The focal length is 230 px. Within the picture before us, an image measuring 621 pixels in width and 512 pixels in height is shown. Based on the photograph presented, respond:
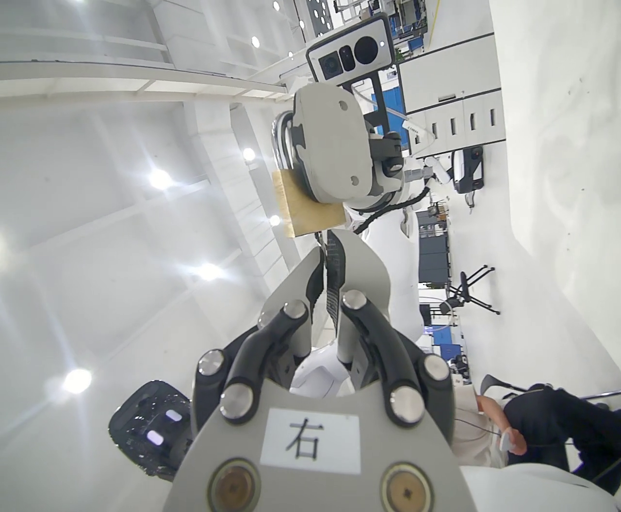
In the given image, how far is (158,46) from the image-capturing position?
3.515m

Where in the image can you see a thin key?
(319,243)

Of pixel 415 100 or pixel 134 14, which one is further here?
pixel 134 14

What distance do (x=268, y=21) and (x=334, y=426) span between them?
8251 mm

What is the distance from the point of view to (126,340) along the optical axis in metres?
2.547

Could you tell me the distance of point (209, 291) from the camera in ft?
12.376

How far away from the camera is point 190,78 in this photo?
3.169 m

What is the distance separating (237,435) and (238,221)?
441.0cm

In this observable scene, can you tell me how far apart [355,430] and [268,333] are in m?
0.043

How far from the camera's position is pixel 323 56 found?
0.661ft

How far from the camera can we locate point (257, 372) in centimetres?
7.5

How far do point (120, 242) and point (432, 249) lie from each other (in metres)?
5.556

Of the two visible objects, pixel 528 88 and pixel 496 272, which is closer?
pixel 528 88

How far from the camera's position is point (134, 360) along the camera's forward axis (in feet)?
8.405

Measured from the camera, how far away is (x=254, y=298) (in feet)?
15.489

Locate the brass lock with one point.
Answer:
[298, 208]

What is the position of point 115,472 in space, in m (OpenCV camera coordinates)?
(-2.195, 2.521, 2.146)

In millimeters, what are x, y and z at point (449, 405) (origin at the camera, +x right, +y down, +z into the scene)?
(44, 53, 72)

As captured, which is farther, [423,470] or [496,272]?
[496,272]
